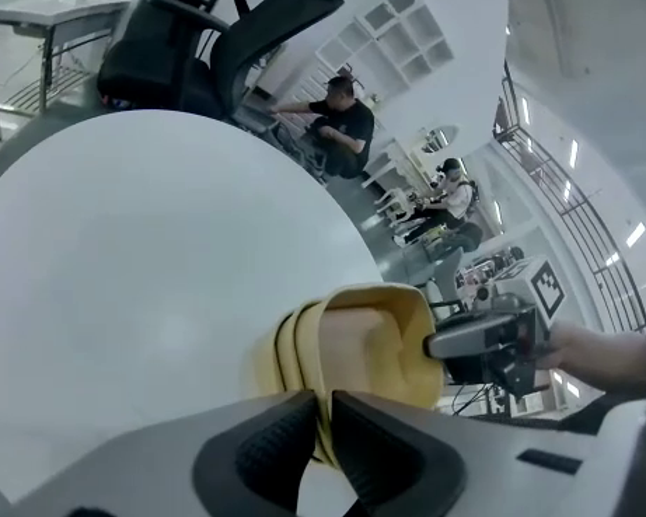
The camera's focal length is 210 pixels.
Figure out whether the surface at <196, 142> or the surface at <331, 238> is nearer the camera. surface at <196, 142>
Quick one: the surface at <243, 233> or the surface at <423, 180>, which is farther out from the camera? surface at <423, 180>
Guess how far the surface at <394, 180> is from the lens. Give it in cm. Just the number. 307.8
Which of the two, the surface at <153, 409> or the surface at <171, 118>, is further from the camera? surface at <171, 118>
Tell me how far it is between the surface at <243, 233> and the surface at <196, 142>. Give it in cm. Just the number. 14.1
